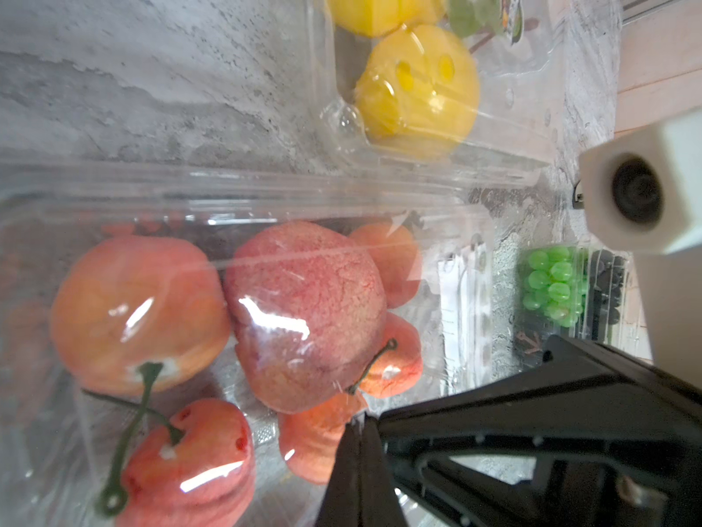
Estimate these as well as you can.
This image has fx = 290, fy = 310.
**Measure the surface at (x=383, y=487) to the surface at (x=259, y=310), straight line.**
58 millimeters

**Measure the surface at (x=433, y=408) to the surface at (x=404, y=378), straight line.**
54 millimeters

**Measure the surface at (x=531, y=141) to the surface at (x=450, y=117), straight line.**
241 millimeters

